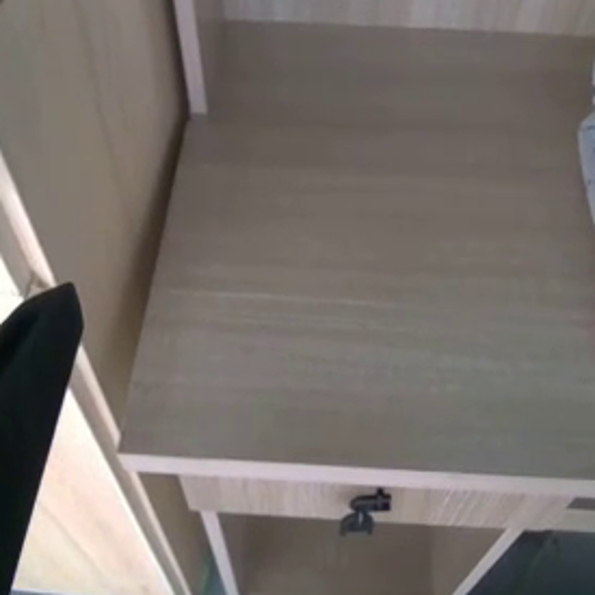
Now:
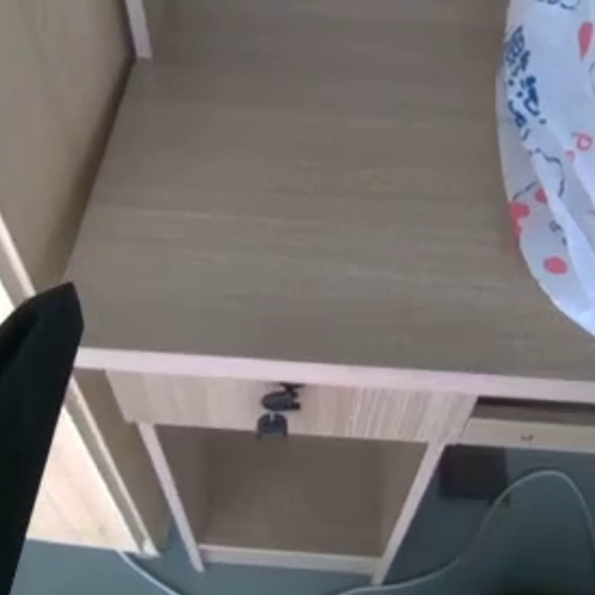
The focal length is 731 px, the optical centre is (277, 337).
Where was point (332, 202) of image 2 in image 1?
[414, 278]
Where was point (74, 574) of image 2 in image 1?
out of view
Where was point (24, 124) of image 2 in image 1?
[91, 211]
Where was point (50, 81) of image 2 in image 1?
[114, 158]
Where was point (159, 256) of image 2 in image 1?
[233, 345]
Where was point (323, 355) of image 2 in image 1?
[416, 462]
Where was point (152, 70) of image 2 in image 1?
[208, 128]
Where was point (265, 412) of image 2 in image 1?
[351, 511]
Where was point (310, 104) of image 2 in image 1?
[381, 165]
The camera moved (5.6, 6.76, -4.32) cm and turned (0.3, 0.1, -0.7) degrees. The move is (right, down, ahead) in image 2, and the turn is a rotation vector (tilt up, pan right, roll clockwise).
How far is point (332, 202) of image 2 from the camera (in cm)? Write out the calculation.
Match in image 1: (414, 278)
Lens distortion: small
Without the rotation = (414, 278) rotated by (-0.3, -0.1, 0.7) degrees = (413, 284)
Shift in y = 284 - 202 = 82 px
Pixels from centre = 284 - 337 = -53 px
Depth = (focal length · move down - pixels from centre · move ahead) / shift = (731 · 6.76 - (-53) · (-4.32)) / 82 = (4941.56 - 228.96) / 82 = 4712.6 / 82 = 57.5 cm
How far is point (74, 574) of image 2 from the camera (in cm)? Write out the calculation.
Match in image 1: out of view, so can't triangulate
Depth by eye ≈ 108.3 cm
